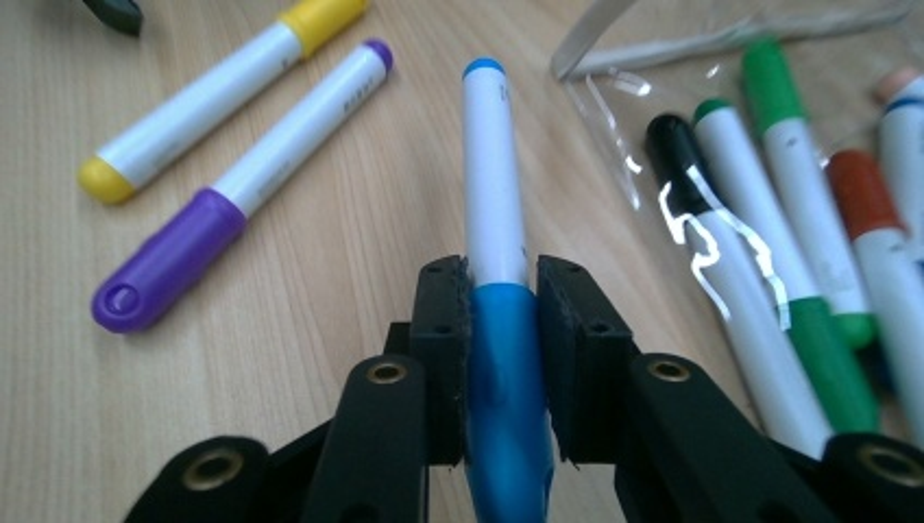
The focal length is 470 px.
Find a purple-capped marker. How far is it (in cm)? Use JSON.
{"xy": [164, 266], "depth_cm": 13.3}
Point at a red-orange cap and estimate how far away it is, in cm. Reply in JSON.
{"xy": [857, 186], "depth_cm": 17.4}
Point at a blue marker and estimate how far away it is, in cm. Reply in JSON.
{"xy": [508, 467], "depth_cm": 8.0}
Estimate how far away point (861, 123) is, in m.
0.21
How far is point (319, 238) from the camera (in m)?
0.16
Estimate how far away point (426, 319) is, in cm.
8.0
